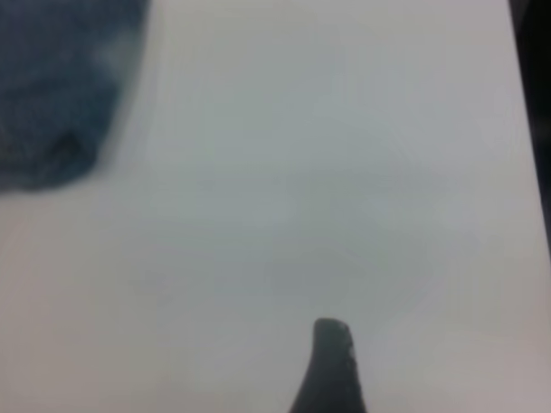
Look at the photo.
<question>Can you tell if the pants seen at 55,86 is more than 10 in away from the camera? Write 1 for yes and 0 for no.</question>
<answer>1</answer>
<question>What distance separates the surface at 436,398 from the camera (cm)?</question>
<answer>about 36.4 cm</answer>
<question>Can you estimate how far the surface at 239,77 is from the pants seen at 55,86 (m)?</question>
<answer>about 0.165 m</answer>
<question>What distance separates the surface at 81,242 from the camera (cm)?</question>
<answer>about 43.2 cm</answer>
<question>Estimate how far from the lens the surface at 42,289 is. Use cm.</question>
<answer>about 41.5 cm</answer>
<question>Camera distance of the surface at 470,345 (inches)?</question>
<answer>about 14.9 in</answer>
